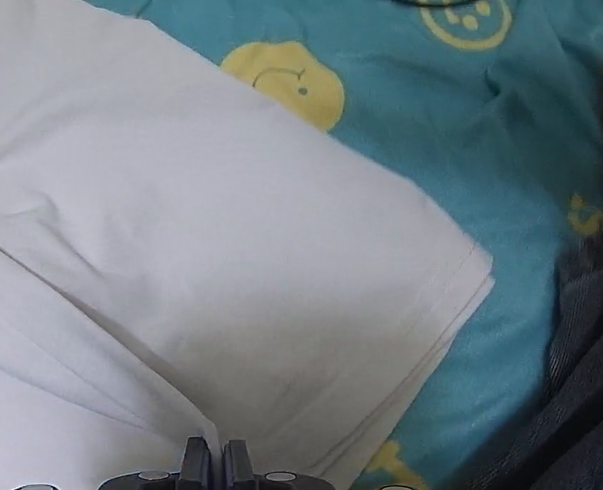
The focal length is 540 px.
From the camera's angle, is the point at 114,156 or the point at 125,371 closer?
the point at 125,371

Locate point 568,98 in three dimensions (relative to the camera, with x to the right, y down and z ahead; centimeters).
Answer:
(17.2, -9.7, 30.2)

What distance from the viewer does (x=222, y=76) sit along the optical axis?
0.814ft

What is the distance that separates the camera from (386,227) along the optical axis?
0.22 meters

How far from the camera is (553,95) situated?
0.991ft

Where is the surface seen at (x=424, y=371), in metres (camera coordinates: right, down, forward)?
(0.050, 0.049, 0.204)

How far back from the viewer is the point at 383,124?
26.0 cm

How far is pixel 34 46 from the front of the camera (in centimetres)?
24.8

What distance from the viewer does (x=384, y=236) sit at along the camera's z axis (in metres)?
0.22

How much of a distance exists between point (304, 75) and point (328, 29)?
0.05m

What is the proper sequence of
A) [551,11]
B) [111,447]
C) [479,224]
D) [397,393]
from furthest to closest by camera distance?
1. [551,11]
2. [479,224]
3. [397,393]
4. [111,447]

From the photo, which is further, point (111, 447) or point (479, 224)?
point (479, 224)

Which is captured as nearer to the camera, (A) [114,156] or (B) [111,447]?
(B) [111,447]

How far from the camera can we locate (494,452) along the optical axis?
0.655 ft

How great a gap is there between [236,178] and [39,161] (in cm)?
9.0

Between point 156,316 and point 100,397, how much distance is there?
0.127 ft

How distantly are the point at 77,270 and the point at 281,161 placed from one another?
98 millimetres

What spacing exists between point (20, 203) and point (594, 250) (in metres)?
0.27

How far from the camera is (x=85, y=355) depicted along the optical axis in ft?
0.60

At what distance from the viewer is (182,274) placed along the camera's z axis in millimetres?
207

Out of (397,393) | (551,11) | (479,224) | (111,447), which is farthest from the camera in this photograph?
(551,11)

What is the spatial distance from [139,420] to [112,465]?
0.064ft

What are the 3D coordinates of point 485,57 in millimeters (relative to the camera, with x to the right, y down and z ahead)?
(119, -121, 312)
